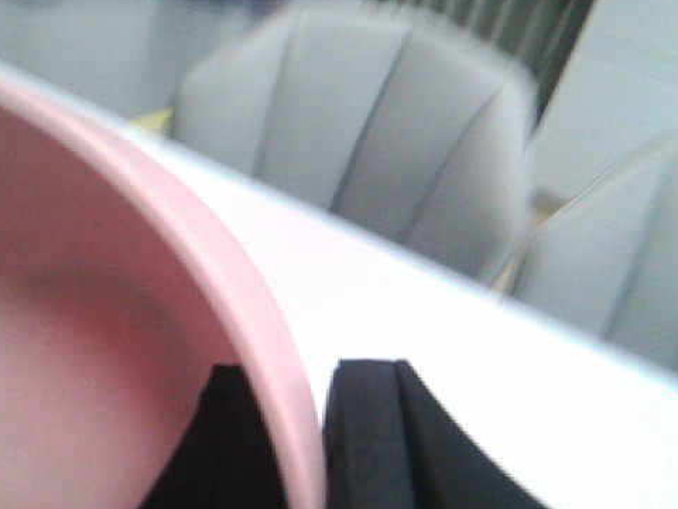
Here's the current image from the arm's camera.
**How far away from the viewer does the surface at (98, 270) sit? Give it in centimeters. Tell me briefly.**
The surface at (98, 270) has a depth from the camera of 14.9 centimeters.

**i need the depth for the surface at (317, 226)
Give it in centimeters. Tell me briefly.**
The depth of the surface at (317, 226) is 67.8 centimeters.

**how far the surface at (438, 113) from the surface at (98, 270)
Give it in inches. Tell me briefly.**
Measured in 3D, the distance from the surface at (438, 113) to the surface at (98, 270) is 31.3 inches.

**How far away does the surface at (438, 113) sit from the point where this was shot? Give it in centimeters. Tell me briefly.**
In camera coordinates, the surface at (438, 113) has a depth of 90.2 centimeters.

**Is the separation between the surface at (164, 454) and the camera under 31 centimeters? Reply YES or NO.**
YES

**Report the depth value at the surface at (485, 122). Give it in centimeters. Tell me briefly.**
Looking through the camera, the surface at (485, 122) is about 86.9 centimeters away.

